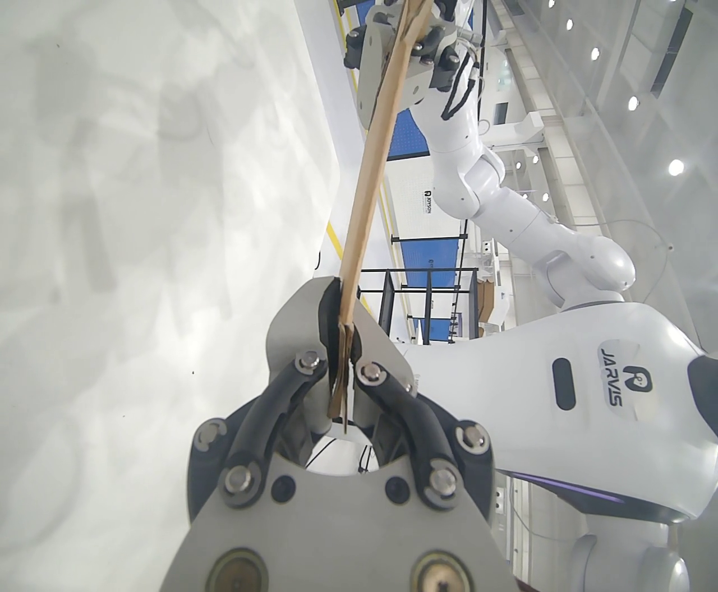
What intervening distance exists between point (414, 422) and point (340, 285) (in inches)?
2.82

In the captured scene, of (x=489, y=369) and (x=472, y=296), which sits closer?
(x=489, y=369)

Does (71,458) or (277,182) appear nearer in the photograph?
(71,458)

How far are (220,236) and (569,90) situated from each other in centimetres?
651.9

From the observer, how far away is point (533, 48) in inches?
181.68

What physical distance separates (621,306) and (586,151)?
220.99 inches

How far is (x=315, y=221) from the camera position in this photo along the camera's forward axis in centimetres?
53.2

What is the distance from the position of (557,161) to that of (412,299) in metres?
3.441

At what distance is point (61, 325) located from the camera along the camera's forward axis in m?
0.156

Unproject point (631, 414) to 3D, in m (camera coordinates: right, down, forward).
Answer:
(0.336, 0.132, 0.285)

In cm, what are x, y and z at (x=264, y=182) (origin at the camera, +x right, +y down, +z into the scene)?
(-10.7, -16.1, 36.3)

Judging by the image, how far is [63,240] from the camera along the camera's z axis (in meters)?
0.156

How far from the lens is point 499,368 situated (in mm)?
421

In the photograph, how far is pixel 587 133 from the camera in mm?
3964

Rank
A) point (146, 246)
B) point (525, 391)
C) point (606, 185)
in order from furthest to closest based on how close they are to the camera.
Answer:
point (606, 185) → point (525, 391) → point (146, 246)

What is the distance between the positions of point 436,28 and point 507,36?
7.286 meters

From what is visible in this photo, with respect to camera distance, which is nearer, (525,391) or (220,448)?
(220,448)

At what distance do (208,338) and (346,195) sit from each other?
7.830 feet

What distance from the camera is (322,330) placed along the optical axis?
108 millimetres

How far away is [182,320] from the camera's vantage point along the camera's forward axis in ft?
0.806

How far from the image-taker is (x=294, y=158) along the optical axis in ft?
1.436

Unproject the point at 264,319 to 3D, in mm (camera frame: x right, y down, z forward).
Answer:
(-110, 27, 375)

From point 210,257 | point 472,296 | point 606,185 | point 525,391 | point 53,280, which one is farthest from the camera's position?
point 606,185
